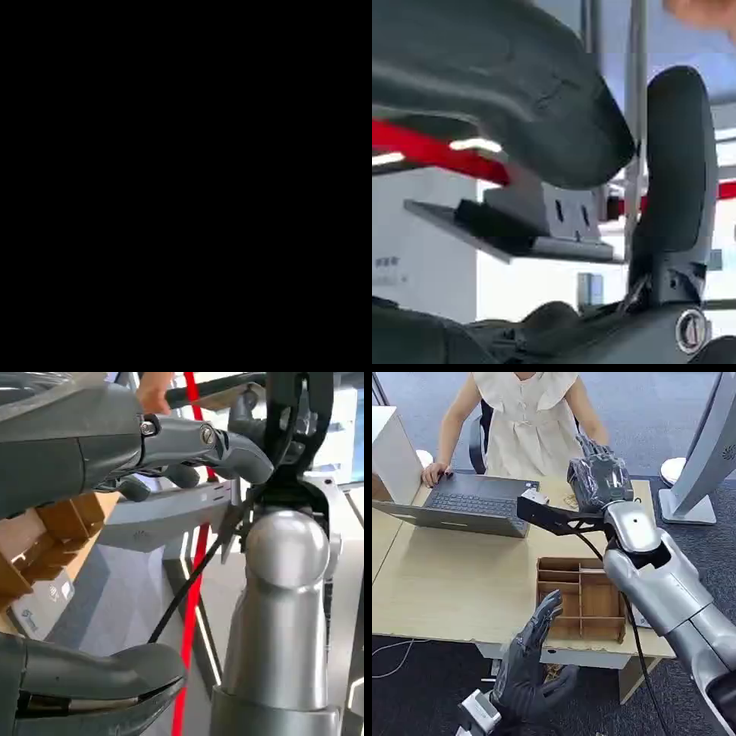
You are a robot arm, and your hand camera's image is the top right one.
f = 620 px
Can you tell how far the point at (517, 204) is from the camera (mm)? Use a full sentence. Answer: Along the camera's viewing axis, the point at (517, 204) is 1284 millimetres out.
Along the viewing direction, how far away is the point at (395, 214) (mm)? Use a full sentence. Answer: The camera is separated from the point at (395, 214) by 3314 millimetres.
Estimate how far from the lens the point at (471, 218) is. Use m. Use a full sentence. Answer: Relative to the camera, the point at (471, 218) sits at a depth of 1.278 metres.
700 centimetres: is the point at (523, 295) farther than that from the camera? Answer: No.
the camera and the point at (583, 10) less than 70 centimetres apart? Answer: No.
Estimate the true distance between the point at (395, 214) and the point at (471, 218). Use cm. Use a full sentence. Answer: distance from the point at (395, 214) to the point at (471, 218) is roughly 213.4 centimetres
